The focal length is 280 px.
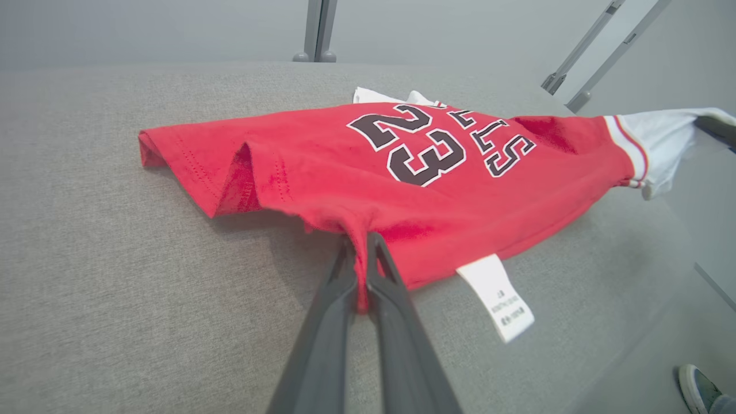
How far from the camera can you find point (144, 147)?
205mm

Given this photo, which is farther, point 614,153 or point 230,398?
point 614,153

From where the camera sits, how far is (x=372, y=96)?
359 millimetres

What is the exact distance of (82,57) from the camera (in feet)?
1.60

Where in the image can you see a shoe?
[699, 388]

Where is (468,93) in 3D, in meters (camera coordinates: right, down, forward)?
(0.169, -0.171, 0.463)

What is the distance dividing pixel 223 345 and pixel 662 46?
4.497 ft

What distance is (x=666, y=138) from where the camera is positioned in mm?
244

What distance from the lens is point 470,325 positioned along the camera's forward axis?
0.22 meters

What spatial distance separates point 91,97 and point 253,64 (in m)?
0.18

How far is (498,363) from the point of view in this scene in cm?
21.3

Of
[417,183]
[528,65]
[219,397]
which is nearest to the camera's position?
[219,397]

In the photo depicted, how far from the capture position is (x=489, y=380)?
0.20 meters

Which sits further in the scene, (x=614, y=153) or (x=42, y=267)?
(x=614, y=153)

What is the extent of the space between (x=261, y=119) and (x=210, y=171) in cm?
6.6

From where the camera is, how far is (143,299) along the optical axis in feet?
0.55

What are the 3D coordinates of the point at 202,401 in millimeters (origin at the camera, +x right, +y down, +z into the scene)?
(-88, 111, 152)

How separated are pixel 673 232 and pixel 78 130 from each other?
0.71 meters

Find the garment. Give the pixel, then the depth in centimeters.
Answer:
[321, 167], 17.7 centimeters
